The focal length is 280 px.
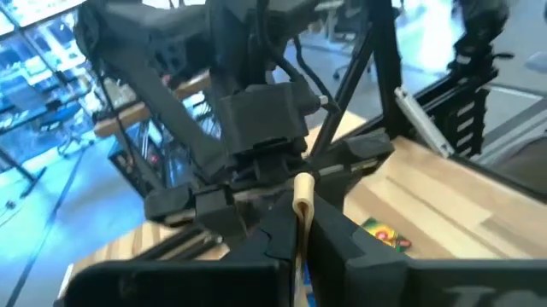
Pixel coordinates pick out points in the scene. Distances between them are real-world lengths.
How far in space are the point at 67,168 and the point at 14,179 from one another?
66.1cm

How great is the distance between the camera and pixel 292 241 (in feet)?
0.22

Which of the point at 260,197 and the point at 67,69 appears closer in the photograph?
the point at 260,197

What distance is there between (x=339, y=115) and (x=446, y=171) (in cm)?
20.2

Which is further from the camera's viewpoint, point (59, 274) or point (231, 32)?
point (59, 274)

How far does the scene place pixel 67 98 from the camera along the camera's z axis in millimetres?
3417

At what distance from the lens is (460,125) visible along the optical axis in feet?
2.02

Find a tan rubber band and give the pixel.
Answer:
(300, 212)

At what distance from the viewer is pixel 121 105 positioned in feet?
5.20

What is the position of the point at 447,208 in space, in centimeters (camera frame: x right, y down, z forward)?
(25.5, 7.8, 40.7)

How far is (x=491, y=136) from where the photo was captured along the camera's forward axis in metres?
1.57

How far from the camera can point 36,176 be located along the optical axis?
11.969 ft

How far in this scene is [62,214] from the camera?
2630mm

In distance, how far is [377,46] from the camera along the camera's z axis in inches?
18.33

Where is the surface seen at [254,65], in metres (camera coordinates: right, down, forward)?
(-0.016, -0.068, 0.207)

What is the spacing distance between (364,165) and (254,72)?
0.11m

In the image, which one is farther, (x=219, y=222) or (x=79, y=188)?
(x=79, y=188)
